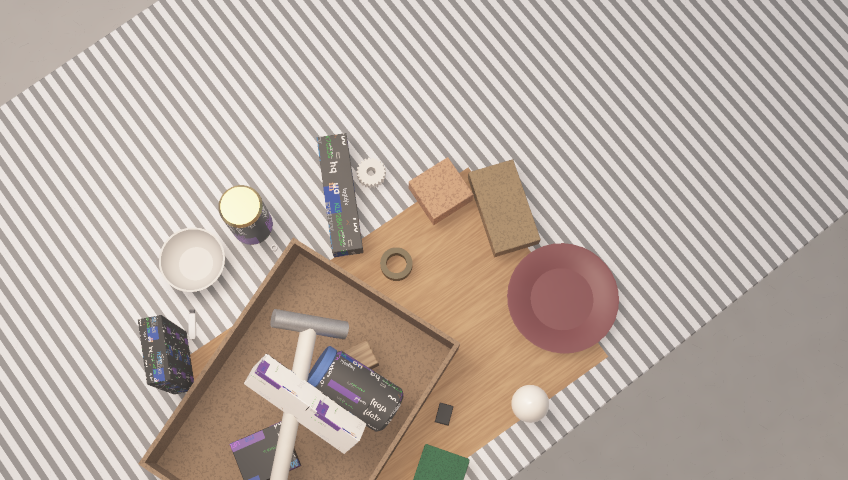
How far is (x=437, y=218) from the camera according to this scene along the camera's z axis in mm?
1664

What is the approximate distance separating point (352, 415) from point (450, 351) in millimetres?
172

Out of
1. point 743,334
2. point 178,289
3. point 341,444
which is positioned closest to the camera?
point 341,444

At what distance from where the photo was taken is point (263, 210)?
5.211 feet

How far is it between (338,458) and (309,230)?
36.0 centimetres

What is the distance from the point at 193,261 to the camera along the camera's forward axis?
1.675 m

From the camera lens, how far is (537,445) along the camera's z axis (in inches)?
63.69

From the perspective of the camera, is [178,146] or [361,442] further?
[178,146]

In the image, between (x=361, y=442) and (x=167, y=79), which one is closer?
(x=361, y=442)

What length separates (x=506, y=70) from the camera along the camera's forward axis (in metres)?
1.755

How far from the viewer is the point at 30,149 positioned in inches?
67.70

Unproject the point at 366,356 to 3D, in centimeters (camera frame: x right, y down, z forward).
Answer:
(-8.7, 17.6, 160.3)

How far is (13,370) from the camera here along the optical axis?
5.377 feet

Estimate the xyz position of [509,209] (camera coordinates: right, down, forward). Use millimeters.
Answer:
(134, -48, 1667)

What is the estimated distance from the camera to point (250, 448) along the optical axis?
1.584 meters

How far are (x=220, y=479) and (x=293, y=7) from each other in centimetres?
77.7

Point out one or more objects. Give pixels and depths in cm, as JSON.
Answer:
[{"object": "box", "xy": [503, 208], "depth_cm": 166.7}, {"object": "jar", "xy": [356, 388], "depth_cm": 152.8}]

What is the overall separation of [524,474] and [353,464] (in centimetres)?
92.6
